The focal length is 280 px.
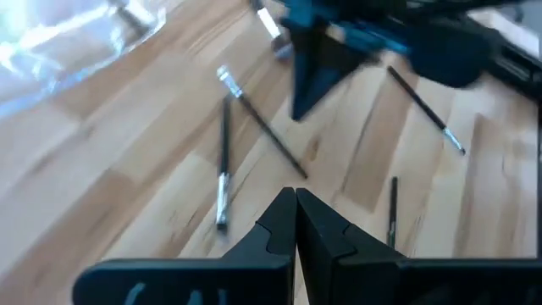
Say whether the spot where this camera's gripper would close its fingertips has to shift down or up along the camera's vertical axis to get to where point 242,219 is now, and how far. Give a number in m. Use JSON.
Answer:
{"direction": "down", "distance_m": 0.034}

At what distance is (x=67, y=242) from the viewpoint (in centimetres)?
19.2

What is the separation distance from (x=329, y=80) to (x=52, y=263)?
0.759 ft

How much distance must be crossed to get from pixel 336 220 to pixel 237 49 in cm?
27.0

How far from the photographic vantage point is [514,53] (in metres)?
0.385

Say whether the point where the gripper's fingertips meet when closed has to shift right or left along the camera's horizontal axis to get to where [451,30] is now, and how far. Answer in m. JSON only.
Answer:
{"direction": "right", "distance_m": 0.082}

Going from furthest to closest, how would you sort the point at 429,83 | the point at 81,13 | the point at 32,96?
the point at 429,83 > the point at 81,13 > the point at 32,96

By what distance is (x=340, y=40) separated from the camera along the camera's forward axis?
0.174 meters

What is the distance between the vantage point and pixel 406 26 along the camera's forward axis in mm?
156

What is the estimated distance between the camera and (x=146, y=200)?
0.217 m

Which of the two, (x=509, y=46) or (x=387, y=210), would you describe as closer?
(x=387, y=210)

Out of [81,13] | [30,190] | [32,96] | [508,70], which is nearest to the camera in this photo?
[30,190]

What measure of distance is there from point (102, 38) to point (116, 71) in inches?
1.68

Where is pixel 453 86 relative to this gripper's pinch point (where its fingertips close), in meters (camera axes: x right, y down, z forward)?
(0.086, -0.056, 0.036)

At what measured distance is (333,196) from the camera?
0.257m

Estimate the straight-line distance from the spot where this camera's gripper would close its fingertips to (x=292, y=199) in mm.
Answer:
17

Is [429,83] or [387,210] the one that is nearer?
[387,210]

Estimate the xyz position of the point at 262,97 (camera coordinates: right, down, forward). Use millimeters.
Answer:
(-10, -60, 284)

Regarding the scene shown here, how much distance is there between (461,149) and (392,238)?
0.155m

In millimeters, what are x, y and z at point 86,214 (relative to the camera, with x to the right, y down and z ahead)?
(-139, 44, 202)

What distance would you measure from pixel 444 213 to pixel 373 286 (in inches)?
11.22

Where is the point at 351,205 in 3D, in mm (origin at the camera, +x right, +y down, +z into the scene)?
(73, 47, 257)

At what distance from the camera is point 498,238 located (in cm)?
28.2

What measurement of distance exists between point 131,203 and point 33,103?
12.1 cm

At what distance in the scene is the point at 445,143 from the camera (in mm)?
319

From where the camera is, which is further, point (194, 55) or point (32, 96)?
point (194, 55)

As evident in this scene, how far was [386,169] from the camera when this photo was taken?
0.284 meters
